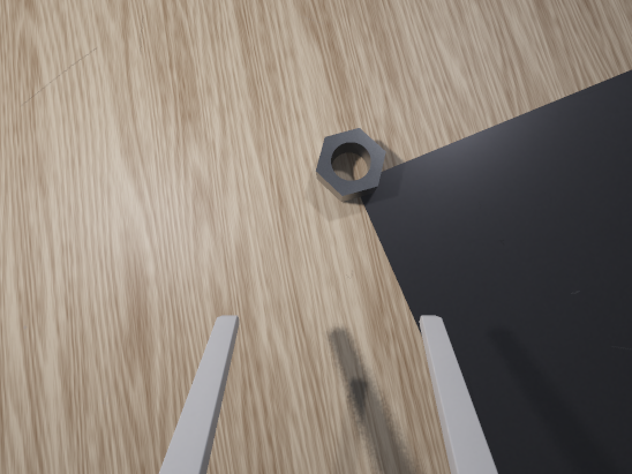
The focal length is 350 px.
How far does the hand have to reach forward to get level with the nut, in inches? Don't use digits.
Answer: four inches
What is the depth gap between the gripper fingertips and point <138, 82>, along the approach direction only, in inches? Don't use digits.
Answer: five inches
how far is the hand from point <98, 309> at the finger tips
I need it in inches. Don't use digits.
Answer: five inches
Can you see if the nut is left of the fingertips? Reply YES or NO.
Answer: NO
Identify whether point <138, 82> is left or right of the gripper in the image.
Answer: left
